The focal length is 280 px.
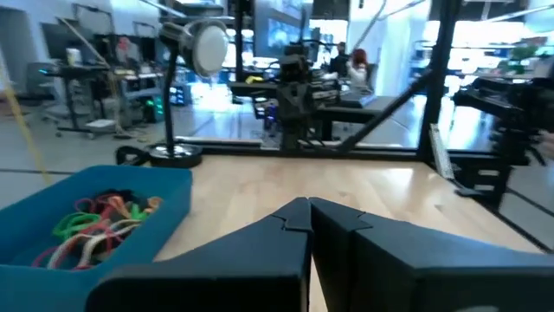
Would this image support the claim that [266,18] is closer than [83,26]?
Yes

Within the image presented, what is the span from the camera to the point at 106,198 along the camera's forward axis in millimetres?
462

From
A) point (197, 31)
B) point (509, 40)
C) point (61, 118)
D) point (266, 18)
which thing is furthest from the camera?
point (61, 118)

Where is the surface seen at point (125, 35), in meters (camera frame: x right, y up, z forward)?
(-2.312, 1.861, 4.191)

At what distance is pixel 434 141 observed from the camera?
70.0 centimetres

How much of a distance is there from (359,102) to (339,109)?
109 mm

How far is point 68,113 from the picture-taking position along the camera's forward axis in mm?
4259

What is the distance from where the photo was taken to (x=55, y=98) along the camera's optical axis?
14.085 feet

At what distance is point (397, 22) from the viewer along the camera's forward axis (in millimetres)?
3831

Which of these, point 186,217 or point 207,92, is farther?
point 207,92

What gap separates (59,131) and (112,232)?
4827 mm

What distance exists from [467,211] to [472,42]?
14.925ft

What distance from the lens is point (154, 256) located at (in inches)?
14.16

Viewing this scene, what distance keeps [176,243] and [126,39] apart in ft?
15.655

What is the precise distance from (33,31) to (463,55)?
6138 millimetres

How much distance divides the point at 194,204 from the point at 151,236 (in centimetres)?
15.7

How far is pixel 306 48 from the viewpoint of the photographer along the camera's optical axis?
59.9cm

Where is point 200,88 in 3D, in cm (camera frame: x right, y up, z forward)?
(-135.6, 121.4, 481.8)

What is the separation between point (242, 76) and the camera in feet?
4.016

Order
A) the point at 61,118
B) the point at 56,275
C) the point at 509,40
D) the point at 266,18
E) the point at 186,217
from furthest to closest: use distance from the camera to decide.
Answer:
the point at 61,118 → the point at 509,40 → the point at 266,18 → the point at 186,217 → the point at 56,275

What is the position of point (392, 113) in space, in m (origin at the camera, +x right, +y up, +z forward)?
(0.291, 0.119, 0.718)

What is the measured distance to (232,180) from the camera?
600 millimetres
